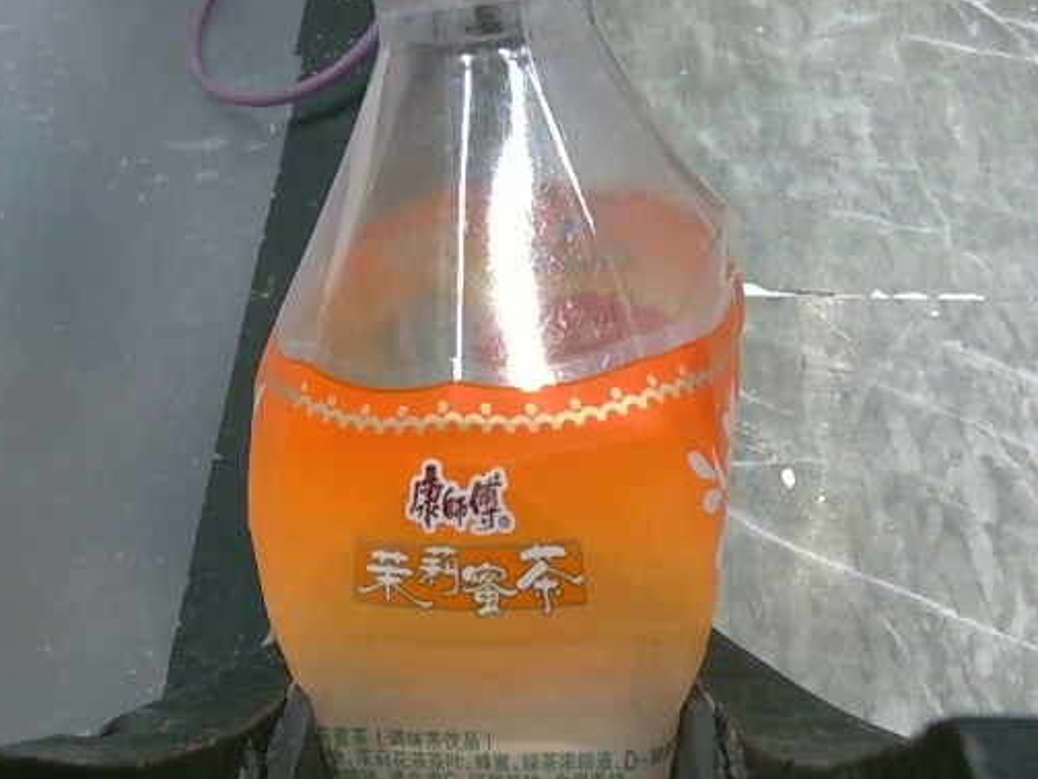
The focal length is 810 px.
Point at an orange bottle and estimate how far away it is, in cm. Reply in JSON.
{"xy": [493, 423], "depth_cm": 7.8}
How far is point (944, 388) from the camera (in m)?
0.33
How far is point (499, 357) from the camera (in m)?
0.08
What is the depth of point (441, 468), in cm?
7.8
